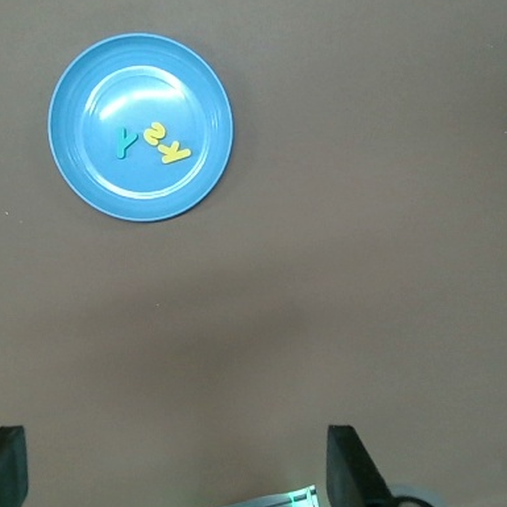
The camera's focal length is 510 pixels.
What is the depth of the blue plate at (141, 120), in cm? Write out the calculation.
Actual size: about 19.7 cm
Opposite edges: (140, 34), (140, 220)
Size in the image = 220 - 34 = 186 px
Distance from the camera = focal length * actual size / size in the image = 510 * 19.7 / 186 = 54.0 cm
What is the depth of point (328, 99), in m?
0.576
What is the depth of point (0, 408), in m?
0.624
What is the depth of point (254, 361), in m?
0.629
